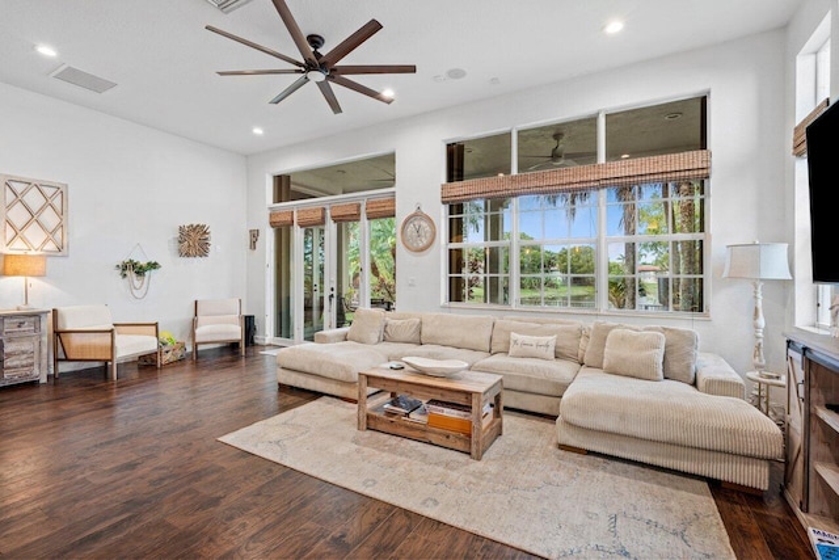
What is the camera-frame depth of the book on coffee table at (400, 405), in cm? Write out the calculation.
Edges: (385, 403), (421, 407)
Real size across the view ≈ 29.2 cm
Size in the image = √((421 − 385)² + (407 − 403)²) = 36 px
Focal length ≈ 390 px
Distance from the camera = focal length × real size / size in the image = 390 × 29.2 / 36 = 316.3 cm
